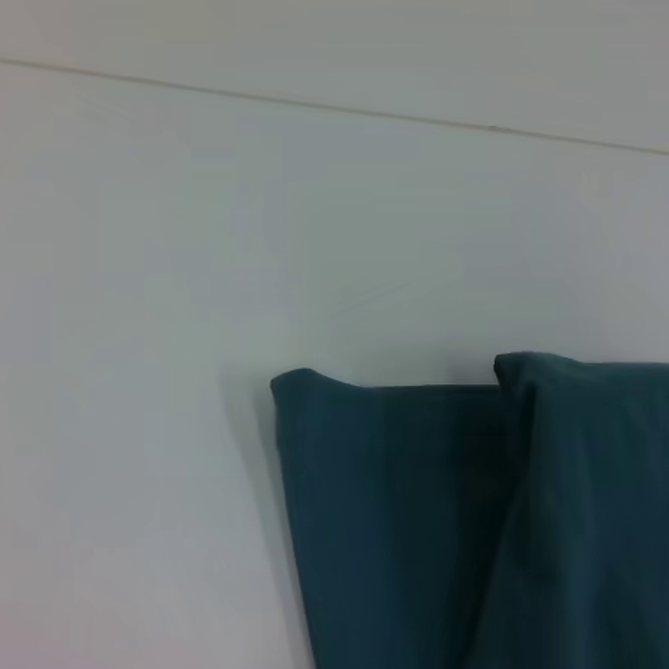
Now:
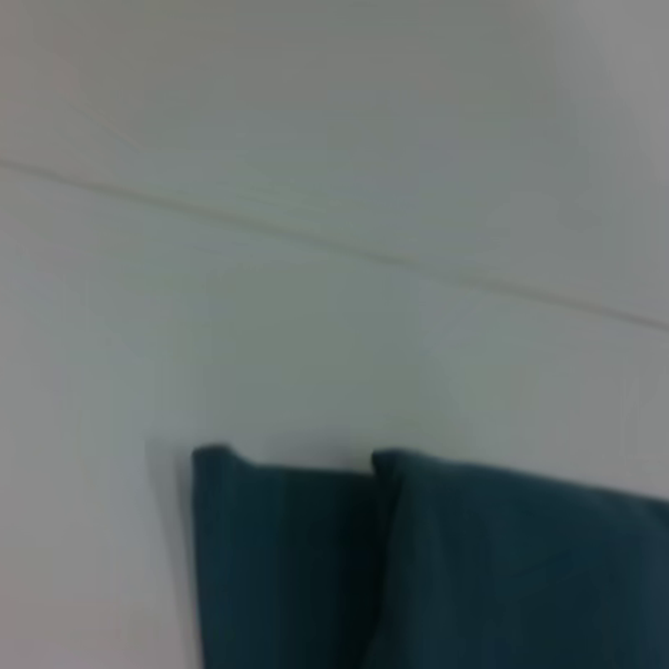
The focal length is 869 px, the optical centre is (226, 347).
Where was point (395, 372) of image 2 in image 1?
[508, 262]
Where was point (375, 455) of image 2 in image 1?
[497, 362]
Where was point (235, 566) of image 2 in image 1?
[333, 508]
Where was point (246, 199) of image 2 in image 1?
[313, 80]
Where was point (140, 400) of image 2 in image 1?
[206, 326]
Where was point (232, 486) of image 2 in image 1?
[322, 415]
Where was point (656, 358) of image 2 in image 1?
out of view
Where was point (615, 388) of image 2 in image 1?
out of view
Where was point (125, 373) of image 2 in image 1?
[185, 296]
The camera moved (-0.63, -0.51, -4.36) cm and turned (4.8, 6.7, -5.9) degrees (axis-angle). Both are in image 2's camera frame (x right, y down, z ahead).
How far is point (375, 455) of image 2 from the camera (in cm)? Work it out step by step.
In image 1: (497, 362)
Lens distortion: small
Without the rotation = (497, 362) rotated by (-4.8, -6.7, 5.9) degrees = (384, 456)
Disparity in x = 384 - 375 = 9 px, too small to triangulate
Depth by eye ≈ 29.2 cm
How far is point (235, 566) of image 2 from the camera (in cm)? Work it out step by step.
In image 1: (333, 508)
Lens distortion: small
Without the rotation = (333, 508) rotated by (-4.8, -6.7, 5.9) degrees = (211, 588)
Disparity in x = 211 - 235 = -24 px
Pixels from centre = 211 - 226 = -15 px
Depth = (focal length × move right - pixels from centre × move ahead) / disparity = (869 × (-0.63) - (-15) × (-4.36)) / (-24) = (-547.47 - 65.4) / (-24) = -612.87 / (-24) = 25.5 cm
